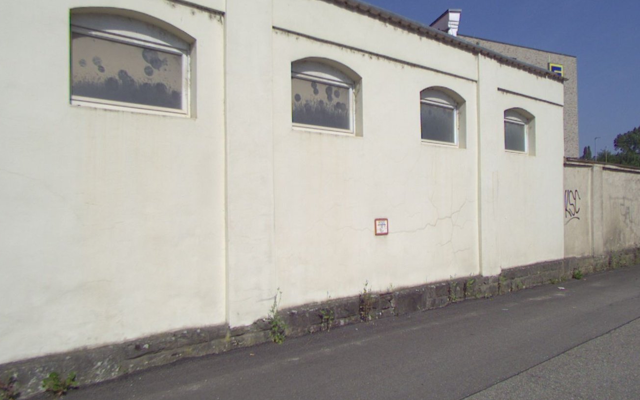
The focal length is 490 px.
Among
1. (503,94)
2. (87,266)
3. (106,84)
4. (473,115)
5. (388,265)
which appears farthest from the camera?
(503,94)

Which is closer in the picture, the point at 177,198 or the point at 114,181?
the point at 114,181

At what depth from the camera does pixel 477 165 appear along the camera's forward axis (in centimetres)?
800

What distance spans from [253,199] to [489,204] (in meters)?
4.59

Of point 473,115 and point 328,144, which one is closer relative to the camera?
point 328,144

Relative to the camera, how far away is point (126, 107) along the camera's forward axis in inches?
177

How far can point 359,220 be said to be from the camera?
627 cm

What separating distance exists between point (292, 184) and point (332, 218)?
0.75m

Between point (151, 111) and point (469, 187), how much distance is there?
526 centimetres

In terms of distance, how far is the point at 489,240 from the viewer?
8.08m

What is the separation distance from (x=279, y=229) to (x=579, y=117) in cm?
6370

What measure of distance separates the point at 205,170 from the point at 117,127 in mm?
923

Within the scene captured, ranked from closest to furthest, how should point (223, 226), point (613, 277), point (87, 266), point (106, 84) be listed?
1. point (87, 266)
2. point (106, 84)
3. point (223, 226)
4. point (613, 277)

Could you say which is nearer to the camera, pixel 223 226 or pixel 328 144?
pixel 223 226

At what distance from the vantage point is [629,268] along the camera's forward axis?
11393 millimetres

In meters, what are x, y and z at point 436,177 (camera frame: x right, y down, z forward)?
(1.75, -0.33, 7.30)

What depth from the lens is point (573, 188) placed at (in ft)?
33.5

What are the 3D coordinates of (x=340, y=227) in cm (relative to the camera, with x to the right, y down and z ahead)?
(25, 33, 605)

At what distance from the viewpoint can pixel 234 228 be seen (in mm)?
5008

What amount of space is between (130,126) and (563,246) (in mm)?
8879

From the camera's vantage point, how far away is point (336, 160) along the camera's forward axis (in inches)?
237

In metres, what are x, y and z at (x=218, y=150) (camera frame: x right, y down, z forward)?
(-1.04, -0.49, 4.96)

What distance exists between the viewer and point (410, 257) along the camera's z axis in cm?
686
